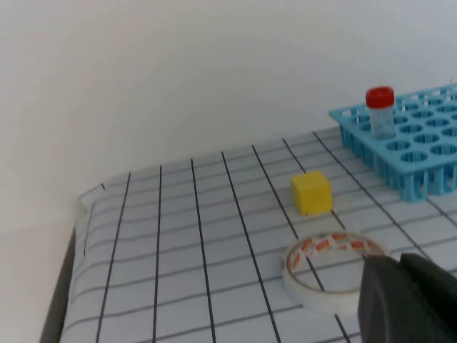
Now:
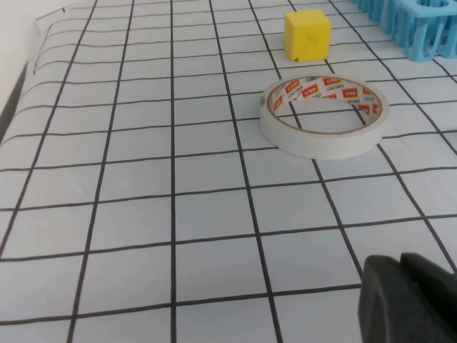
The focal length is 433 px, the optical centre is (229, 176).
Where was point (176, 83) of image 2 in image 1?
[206, 249]
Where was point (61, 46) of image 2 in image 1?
[106, 225]
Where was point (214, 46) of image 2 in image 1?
[234, 207]
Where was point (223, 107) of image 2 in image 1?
[250, 269]
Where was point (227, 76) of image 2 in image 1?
[249, 236]
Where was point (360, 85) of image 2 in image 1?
[364, 238]
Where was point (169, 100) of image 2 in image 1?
[202, 267]
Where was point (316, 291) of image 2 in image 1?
out of view
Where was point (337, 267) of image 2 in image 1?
out of view
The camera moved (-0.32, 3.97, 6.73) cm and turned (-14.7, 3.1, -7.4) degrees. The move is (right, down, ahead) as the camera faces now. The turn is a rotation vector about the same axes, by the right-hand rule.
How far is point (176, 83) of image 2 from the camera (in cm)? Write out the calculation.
In image 1: (206, 249)
Lens distortion: small
Without the rotation = (206, 249) rotated by (14.7, -3.1, 7.4) degrees = (181, 132)
Disparity in y = 132 − 83 = 49 px
Pixels from centre = 132 − 176 = -44 px
Depth = (focal length × move down − pixels from centre × move ahead) / disparity = (433 × 3.97 − (-44) × 6.73) / 49 = (1719.01 − (-296.12)) / 49 = 2015.13 / 49 = 41.1 cm
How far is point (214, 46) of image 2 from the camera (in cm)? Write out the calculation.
In image 1: (234, 207)
Lens distortion: small
Without the rotation = (234, 207) rotated by (14.7, -3.1, 7.4) degrees = (214, 94)
Disparity in y = 94 − 46 = 48 px
Pixels from centre = 94 − 176 = -82 px
Depth = (focal length × move down − pixels from centre × move ahead) / disparity = (433 × 3.97 − (-82) × 6.73) / 48 = (1719.01 − (-551.86)) / 48 = 2270.87 / 48 = 47.3 cm
